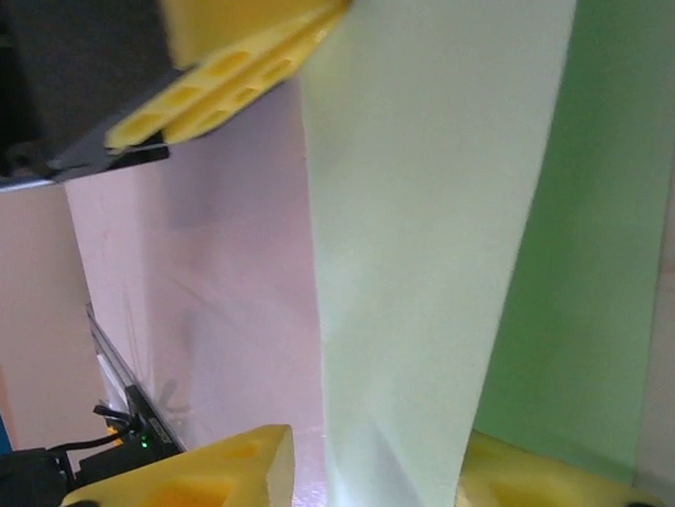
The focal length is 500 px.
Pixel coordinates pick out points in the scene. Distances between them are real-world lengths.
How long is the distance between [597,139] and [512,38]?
22 mm

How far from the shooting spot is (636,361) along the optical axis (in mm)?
82

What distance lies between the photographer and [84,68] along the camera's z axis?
0.310ft

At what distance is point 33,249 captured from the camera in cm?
61.4

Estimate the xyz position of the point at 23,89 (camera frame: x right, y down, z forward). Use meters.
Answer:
(-0.069, -0.036, 0.112)

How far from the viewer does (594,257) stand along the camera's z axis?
8.4cm

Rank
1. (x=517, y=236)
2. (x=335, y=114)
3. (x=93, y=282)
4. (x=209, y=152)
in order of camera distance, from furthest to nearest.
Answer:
(x=93, y=282) → (x=209, y=152) → (x=335, y=114) → (x=517, y=236)

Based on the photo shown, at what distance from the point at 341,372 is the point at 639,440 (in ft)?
0.25

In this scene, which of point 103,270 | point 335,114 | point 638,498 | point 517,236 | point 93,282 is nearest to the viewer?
point 638,498

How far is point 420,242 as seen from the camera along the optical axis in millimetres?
106

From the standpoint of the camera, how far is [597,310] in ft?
0.28

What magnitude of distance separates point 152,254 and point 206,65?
26.5cm

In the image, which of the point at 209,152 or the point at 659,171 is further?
the point at 209,152

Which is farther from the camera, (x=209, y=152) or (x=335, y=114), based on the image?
(x=209, y=152)

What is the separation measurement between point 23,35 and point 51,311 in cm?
64.2

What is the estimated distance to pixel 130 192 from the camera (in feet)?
1.14

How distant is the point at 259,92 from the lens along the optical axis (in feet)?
0.44

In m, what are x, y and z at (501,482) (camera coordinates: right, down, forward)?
(0.023, 0.033, 0.069)

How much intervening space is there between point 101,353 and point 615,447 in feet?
2.28

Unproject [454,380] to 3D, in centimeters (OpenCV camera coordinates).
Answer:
(2.4, 2.6, 10.2)

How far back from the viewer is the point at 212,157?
0.21 m

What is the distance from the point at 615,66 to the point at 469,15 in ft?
0.09

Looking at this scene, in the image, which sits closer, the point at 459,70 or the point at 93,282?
the point at 459,70
